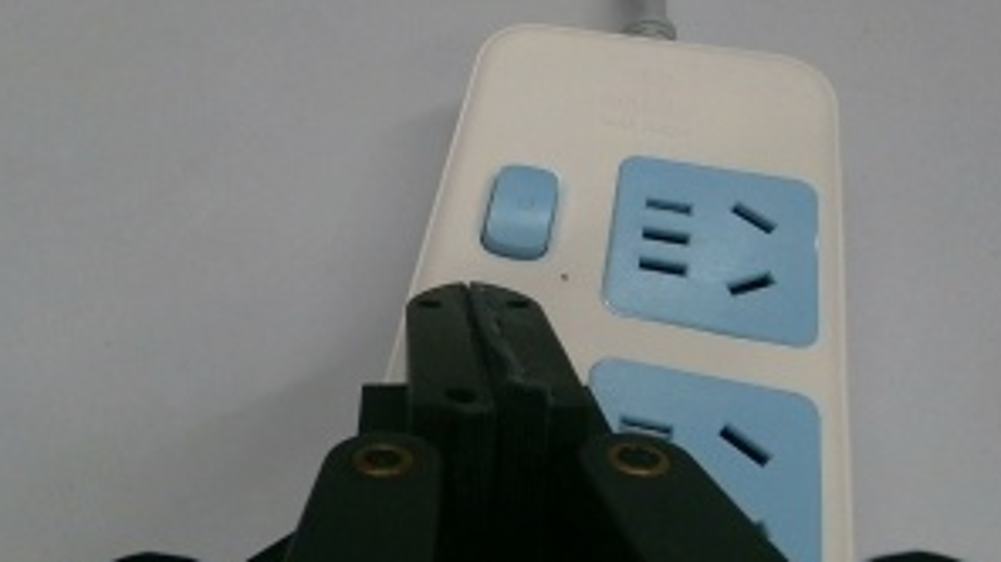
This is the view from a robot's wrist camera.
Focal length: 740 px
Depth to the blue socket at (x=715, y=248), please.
12 cm

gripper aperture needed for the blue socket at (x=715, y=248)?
3 cm

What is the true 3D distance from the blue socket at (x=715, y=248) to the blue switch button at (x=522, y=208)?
3 cm

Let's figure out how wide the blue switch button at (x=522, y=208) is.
1 cm

